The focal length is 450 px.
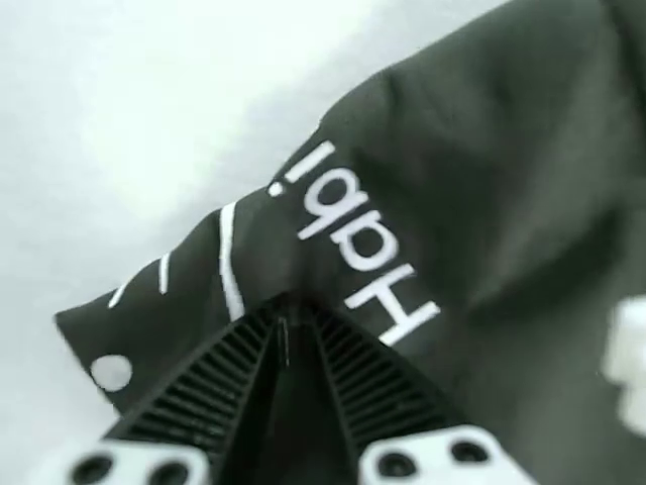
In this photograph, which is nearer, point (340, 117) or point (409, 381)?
point (409, 381)

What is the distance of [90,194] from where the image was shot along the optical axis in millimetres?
132

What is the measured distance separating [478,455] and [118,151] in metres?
0.12

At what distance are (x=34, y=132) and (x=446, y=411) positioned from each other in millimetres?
129

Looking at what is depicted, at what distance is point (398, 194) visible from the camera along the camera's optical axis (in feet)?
0.39

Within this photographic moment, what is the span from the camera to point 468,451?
0.08 meters

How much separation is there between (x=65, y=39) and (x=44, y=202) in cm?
4.6

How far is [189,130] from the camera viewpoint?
0.13 m

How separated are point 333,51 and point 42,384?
0.13 metres

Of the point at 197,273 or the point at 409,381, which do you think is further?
the point at 197,273

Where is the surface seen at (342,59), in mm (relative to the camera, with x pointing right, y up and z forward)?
(6, 50, 124)

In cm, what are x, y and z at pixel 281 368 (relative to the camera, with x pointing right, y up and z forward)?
(-1.1, -3.2, 11.9)

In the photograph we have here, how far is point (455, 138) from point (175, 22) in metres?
0.08

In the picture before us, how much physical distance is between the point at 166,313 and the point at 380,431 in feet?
0.23

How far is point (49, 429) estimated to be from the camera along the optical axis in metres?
0.15

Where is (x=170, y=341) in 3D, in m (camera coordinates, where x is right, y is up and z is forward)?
(-0.042, -0.027, 0.126)

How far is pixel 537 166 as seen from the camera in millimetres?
118

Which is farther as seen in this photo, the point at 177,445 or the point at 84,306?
the point at 84,306

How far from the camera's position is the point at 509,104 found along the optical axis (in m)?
0.12

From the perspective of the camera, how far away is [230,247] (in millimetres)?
120

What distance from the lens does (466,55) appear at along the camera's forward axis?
0.373 feet
